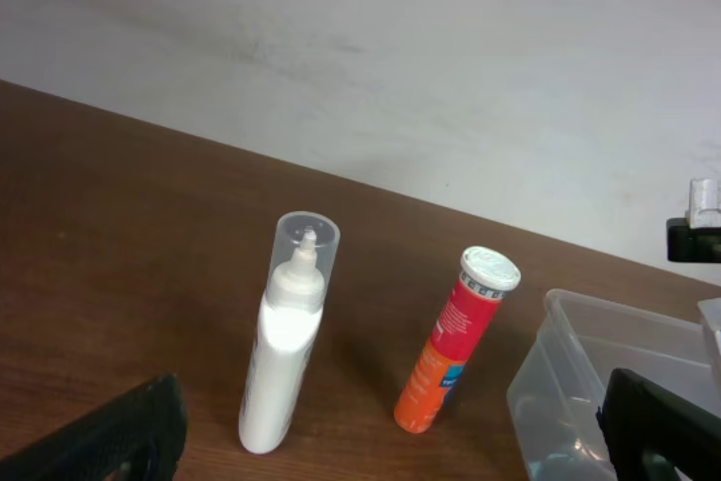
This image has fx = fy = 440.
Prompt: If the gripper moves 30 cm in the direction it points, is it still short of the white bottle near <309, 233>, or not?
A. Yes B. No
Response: B

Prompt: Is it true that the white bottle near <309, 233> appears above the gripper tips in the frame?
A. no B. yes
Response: B

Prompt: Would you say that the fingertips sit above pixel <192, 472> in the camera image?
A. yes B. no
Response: A

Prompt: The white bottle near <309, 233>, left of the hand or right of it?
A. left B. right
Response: A

